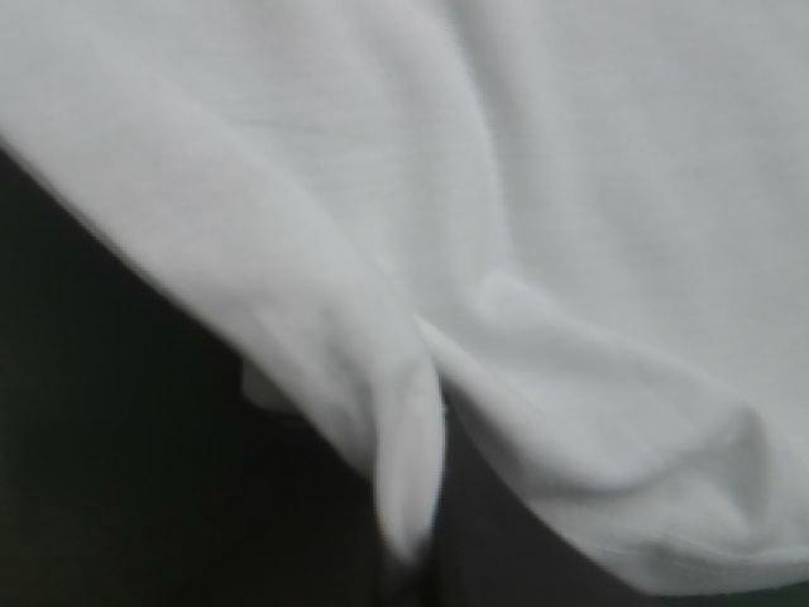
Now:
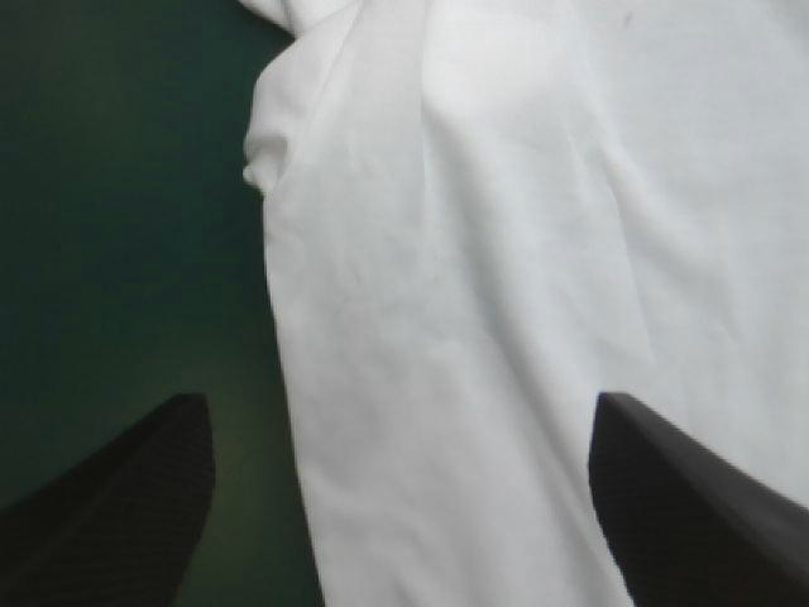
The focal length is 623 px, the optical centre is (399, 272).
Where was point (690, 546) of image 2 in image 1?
on the gripper
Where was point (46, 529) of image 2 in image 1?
on the gripper
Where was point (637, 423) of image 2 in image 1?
on the gripper
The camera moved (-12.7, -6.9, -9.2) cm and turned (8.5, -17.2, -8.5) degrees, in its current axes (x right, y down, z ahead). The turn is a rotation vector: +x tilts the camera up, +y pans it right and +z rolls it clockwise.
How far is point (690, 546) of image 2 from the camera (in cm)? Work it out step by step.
In image 1: it moves with the camera, so can't triangulate
Estimated depth ≈ 8.4 cm
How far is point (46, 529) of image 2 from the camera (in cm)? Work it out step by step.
In image 1: it moves with the camera, so can't triangulate
Estimated depth ≈ 7.3 cm
